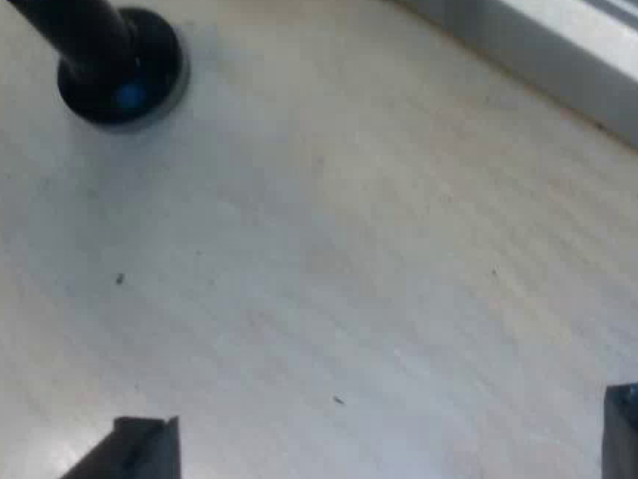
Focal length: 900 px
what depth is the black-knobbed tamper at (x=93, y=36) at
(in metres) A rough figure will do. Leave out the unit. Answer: 0.33
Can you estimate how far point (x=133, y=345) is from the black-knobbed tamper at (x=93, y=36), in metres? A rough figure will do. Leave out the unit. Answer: 0.11
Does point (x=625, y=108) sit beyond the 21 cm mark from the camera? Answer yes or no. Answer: Yes.
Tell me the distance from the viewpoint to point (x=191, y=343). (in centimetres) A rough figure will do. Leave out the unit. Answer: 32
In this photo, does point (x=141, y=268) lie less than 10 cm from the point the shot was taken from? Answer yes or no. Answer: No.
